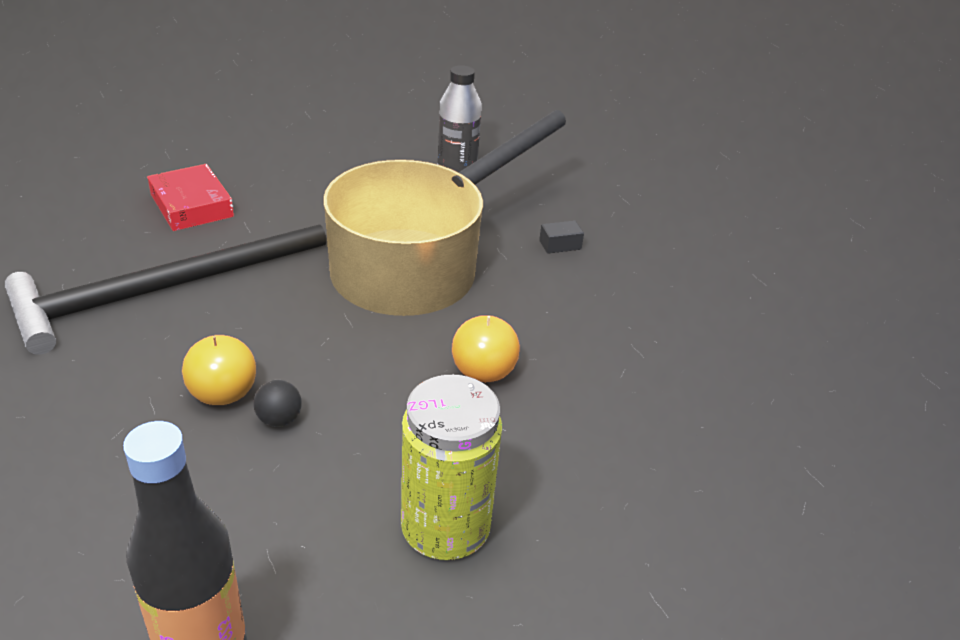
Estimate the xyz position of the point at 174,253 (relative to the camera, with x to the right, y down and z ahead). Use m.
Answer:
(-0.348, -0.076, 1.008)

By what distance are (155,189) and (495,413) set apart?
2.043 ft

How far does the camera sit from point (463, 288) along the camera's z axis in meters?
0.97

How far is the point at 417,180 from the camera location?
40.52 inches

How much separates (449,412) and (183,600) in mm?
216

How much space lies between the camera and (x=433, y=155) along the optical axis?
48.26 inches

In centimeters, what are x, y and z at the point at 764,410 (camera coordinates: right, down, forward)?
(28.0, 8.9, 87.0)

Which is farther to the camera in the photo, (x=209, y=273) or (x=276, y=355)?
(x=209, y=273)

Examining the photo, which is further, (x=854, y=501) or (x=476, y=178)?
(x=476, y=178)

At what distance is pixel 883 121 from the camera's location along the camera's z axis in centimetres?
140.9

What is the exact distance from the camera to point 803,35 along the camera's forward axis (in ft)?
5.53

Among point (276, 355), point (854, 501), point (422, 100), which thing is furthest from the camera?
point (422, 100)

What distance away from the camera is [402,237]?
105.6 centimetres

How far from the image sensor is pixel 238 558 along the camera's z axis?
0.70 meters

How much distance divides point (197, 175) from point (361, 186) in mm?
229

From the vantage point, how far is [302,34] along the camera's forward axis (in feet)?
5.01

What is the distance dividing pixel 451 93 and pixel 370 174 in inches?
6.93
